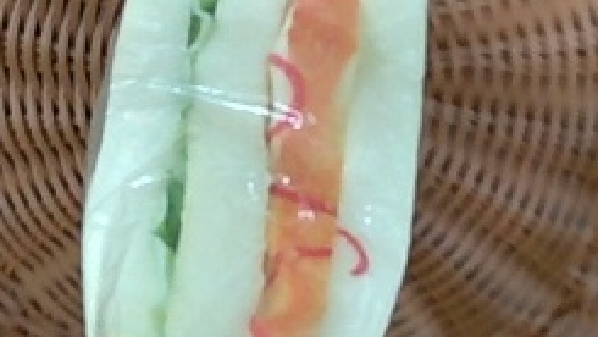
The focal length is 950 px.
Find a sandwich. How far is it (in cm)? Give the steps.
Location: (262, 230)
Edge pixels: (84, 235), (405, 266)
Apparent size = √((405 − 84)² + (266 − 235)²) = 322 px
Real size ≈ 5.0 cm
Distance from the camera = focal length × real size / apparent size = 950 × 5.0 / 322 = 14.8 cm
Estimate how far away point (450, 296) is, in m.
0.28
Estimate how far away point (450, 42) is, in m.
0.26
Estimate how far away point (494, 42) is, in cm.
25.6
